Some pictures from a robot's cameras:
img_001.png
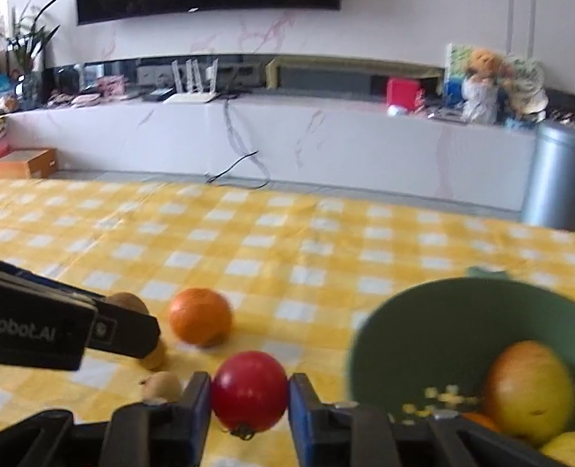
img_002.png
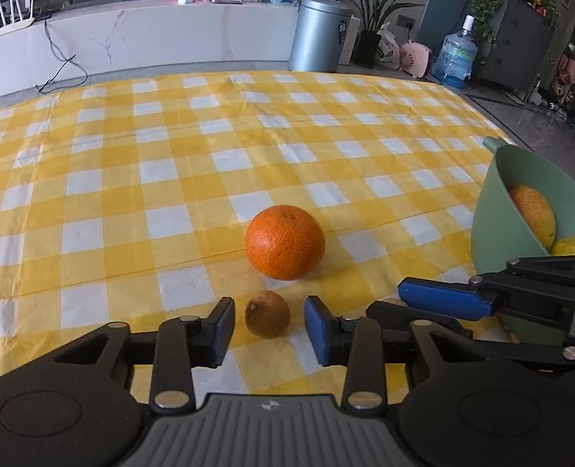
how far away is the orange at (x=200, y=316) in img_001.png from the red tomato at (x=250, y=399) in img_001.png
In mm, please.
195
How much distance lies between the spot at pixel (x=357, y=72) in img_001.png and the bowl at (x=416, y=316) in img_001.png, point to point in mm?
1784
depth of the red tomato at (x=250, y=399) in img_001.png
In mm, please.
129
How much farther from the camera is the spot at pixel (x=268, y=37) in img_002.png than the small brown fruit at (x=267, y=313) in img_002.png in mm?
1296
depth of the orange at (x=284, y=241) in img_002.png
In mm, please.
180
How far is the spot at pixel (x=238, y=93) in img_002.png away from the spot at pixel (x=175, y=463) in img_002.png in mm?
379
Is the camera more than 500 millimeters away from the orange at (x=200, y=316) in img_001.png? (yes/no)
No.
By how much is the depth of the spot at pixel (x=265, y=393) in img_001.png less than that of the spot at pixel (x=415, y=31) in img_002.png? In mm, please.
1905
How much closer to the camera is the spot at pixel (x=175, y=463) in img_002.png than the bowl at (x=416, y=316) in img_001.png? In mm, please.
222
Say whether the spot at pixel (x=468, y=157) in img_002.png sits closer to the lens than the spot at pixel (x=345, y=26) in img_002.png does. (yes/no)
Yes.
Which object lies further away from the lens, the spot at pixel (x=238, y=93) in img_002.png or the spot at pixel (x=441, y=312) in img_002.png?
spot at pixel (x=238, y=93) in img_002.png
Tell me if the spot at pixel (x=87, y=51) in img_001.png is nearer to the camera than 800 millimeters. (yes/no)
No.
